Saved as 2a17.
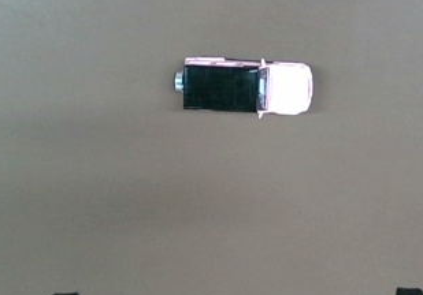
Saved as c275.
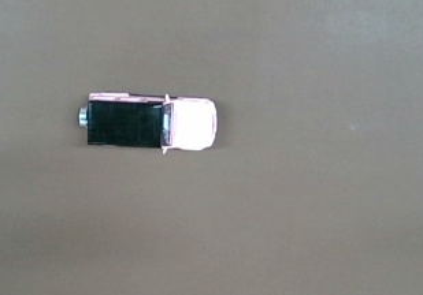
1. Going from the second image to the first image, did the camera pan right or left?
Left
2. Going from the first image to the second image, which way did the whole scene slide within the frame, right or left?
Left
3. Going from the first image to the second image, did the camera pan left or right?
Right
